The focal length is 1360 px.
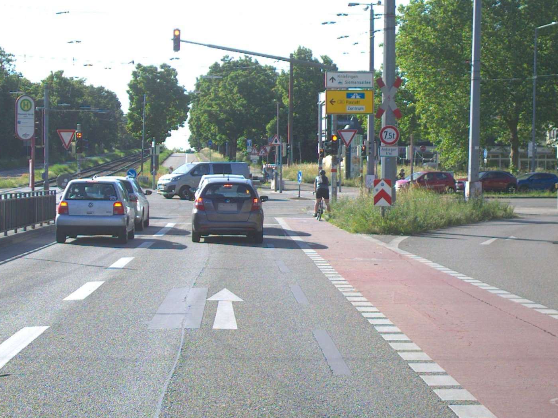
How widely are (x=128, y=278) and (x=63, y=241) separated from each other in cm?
1101

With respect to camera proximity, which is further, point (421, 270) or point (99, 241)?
point (99, 241)

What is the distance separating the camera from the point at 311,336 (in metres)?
13.5

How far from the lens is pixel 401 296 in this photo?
59.4ft

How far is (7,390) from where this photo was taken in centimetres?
976

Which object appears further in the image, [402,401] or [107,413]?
[402,401]

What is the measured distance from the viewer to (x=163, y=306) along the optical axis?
641 inches

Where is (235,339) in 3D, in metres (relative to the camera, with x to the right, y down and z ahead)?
(-0.41, 1.24, 12.98)

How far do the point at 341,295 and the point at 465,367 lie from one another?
702cm

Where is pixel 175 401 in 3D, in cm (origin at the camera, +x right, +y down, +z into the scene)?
(-72, 132, 939)

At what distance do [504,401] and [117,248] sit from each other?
1891 cm

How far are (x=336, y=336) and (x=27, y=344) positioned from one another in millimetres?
3069

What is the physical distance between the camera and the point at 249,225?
31.4 meters

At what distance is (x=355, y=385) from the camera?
10.3m

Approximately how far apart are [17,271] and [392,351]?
10325 mm

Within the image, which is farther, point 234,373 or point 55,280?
point 55,280

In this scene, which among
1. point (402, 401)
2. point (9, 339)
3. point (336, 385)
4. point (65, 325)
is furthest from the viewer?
point (65, 325)

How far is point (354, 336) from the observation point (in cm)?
1342

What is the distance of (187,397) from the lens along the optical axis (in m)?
9.51

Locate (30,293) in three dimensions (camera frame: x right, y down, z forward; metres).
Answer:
(-3.24, 1.09, 17.69)

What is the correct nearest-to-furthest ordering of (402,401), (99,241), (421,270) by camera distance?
(402,401), (421,270), (99,241)

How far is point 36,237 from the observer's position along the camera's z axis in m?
31.0

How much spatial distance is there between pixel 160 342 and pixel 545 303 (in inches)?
271
